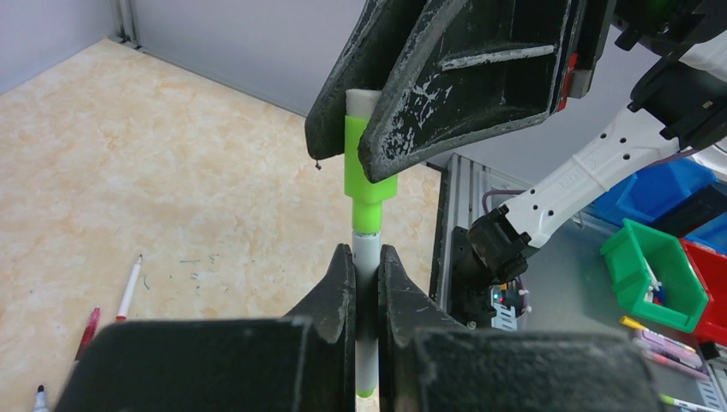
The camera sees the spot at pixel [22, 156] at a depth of 49.8 cm.
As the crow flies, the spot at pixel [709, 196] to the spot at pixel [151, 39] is 113.9 cm.
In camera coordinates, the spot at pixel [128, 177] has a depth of 52.8 cm.
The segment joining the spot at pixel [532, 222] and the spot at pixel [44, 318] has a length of 56.9 cm.
